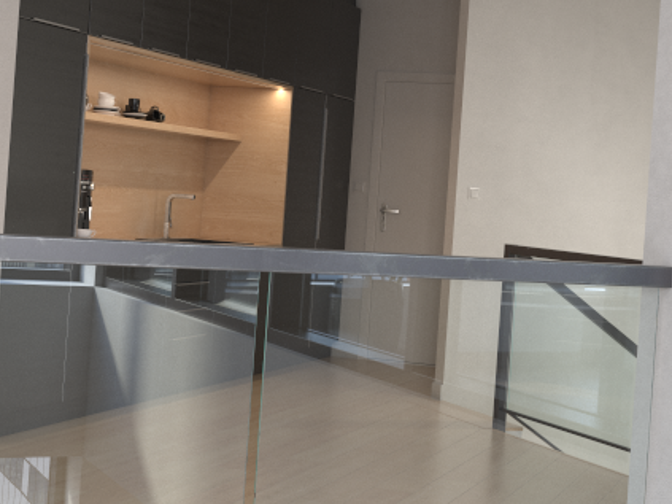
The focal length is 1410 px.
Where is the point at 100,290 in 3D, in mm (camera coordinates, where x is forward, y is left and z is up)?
(2755, 453, -73)

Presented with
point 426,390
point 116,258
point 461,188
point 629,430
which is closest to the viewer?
point 116,258

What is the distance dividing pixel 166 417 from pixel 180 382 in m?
0.07

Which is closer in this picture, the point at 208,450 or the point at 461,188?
the point at 208,450

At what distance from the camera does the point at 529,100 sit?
871 centimetres

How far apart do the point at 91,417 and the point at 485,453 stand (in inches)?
35.3

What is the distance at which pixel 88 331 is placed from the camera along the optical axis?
9.02 feet

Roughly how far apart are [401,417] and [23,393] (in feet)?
2.65

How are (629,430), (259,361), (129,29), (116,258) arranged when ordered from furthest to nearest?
(259,361) → (129,29) → (629,430) → (116,258)

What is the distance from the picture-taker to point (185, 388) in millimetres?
2838

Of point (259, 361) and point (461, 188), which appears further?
point (259, 361)

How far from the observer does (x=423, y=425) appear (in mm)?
3069

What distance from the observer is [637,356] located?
10.8ft

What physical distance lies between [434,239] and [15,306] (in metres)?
7.68

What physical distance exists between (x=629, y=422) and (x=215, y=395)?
3.39 feet

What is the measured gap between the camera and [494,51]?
858 centimetres

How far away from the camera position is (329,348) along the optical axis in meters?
2.96

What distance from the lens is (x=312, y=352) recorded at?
2.95 m

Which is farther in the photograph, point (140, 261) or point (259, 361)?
point (259, 361)

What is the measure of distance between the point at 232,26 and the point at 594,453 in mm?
5554

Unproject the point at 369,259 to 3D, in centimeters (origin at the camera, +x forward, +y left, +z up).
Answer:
(296, -7, -2)

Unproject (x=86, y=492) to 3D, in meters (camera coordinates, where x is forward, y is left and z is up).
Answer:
(2.77, 0.48, -0.46)

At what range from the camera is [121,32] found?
7.16 metres
